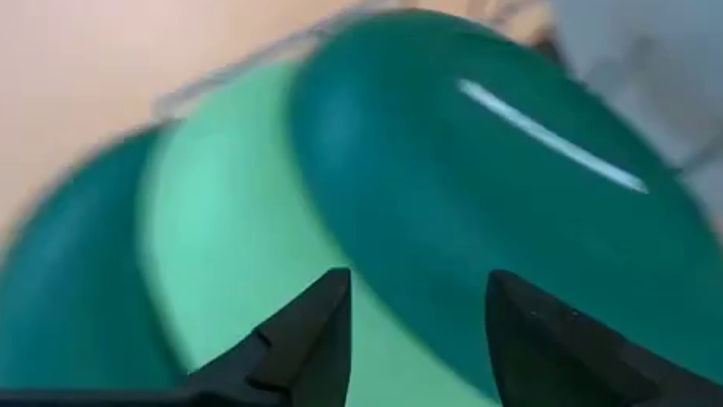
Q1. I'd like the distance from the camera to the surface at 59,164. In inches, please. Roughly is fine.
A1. 18 inches

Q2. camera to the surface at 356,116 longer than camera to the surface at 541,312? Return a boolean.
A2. true

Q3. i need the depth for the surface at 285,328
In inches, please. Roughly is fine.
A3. 3 inches

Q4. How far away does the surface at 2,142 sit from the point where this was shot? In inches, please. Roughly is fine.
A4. 18 inches

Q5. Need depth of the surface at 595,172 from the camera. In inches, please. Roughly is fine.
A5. 8 inches

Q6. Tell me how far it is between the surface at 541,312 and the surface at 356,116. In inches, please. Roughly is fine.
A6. 5 inches

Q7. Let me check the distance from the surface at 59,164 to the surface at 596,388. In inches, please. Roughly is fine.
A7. 19 inches

